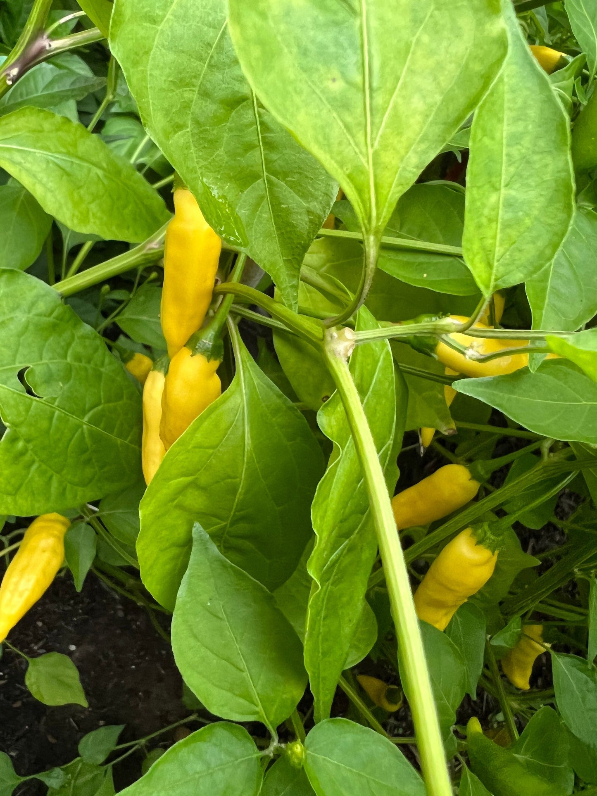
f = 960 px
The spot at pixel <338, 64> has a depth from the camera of 23.6 cm.
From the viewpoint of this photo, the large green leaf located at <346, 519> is 28.5 cm away.
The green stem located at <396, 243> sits 35.4 cm from the camera.
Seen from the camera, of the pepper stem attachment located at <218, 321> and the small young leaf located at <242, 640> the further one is the pepper stem attachment.
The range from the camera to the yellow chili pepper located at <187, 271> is 33.2 cm.
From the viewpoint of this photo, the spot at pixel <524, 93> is 25.7 cm away.
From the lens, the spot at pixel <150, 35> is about 25.9 cm away.
